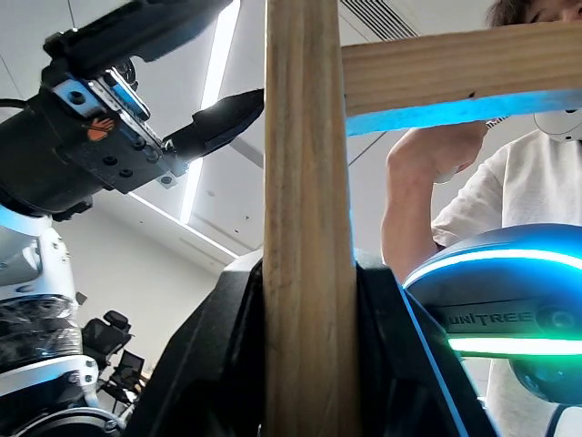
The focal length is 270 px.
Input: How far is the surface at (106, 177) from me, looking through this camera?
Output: 5 in
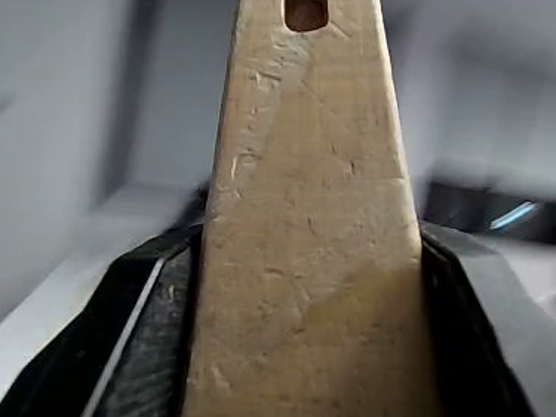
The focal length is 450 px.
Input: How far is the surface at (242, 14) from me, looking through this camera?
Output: 4 in
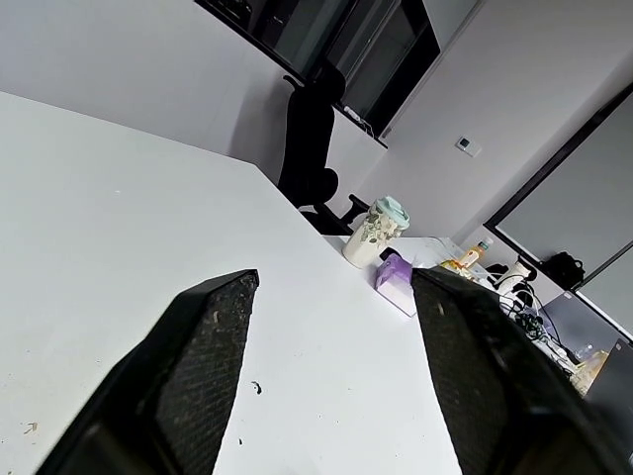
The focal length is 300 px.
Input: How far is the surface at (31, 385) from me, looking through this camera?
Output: 7 in
